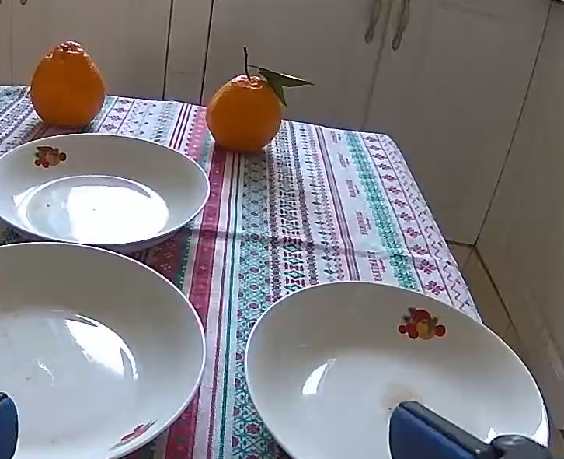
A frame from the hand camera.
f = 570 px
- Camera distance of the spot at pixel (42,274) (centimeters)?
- 34 centimetres
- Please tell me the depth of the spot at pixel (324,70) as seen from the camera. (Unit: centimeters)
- 126 centimetres
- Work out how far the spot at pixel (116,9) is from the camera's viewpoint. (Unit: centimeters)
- 117 centimetres
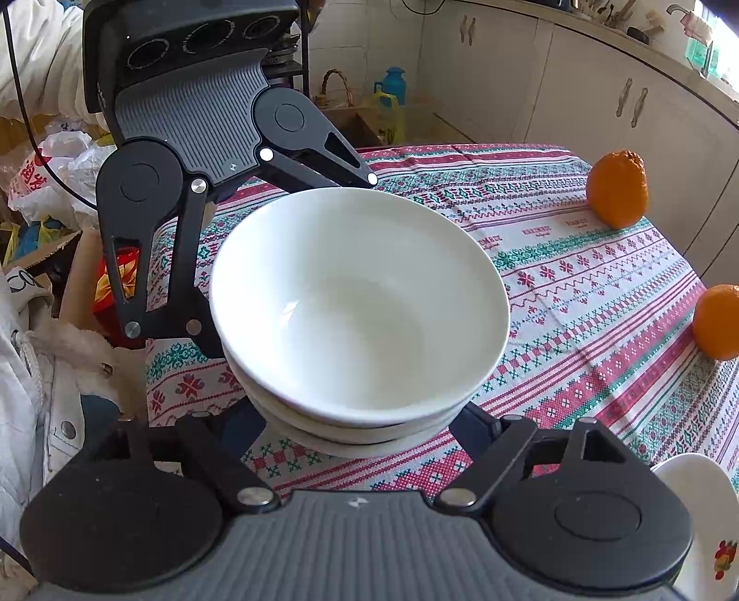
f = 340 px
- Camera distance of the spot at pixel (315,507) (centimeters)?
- 5 centimetres
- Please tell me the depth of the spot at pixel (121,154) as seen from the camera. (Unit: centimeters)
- 11 centimetres
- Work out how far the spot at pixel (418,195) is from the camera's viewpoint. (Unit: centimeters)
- 31 centimetres
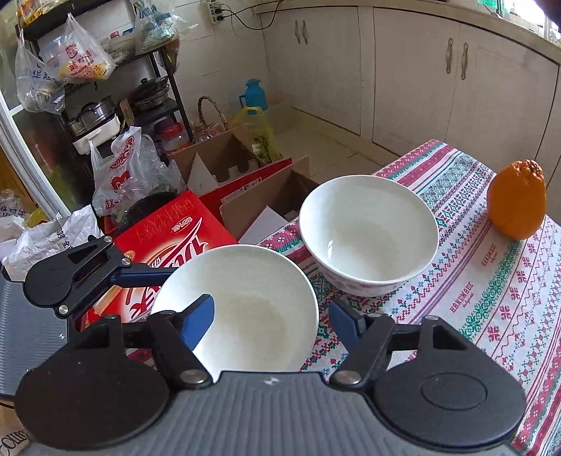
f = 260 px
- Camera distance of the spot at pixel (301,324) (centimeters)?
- 15 centimetres
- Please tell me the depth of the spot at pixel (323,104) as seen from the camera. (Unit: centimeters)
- 129 centimetres
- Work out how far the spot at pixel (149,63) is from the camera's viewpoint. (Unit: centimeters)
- 108 centimetres
